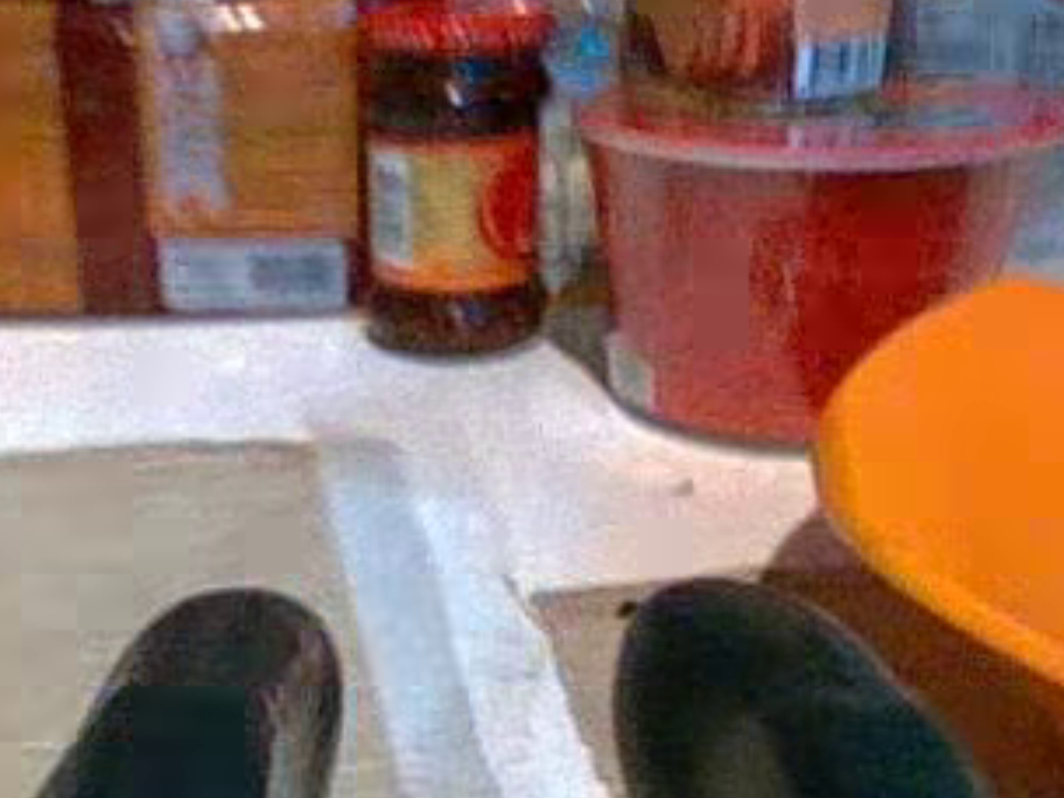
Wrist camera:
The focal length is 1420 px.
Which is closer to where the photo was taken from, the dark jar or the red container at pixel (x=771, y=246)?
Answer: the red container
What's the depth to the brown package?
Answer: 48.7 cm
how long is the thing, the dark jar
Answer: 10.9 cm
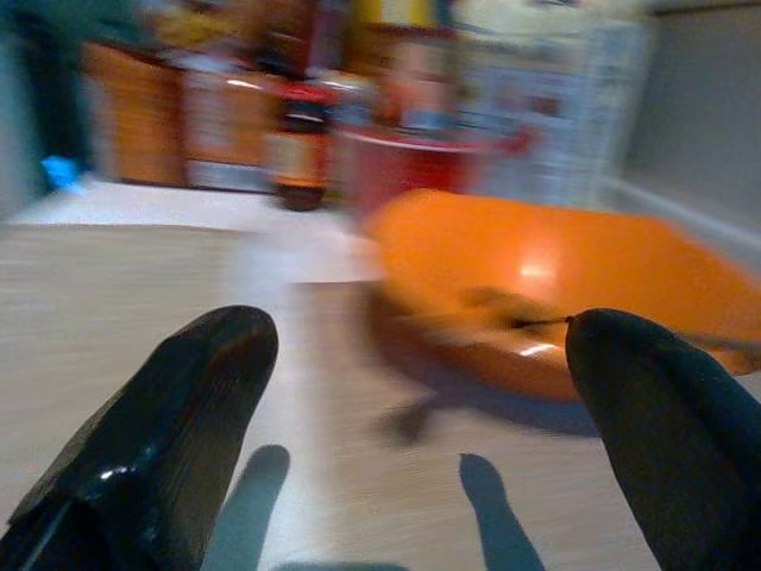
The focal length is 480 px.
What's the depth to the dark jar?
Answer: 44.8 cm
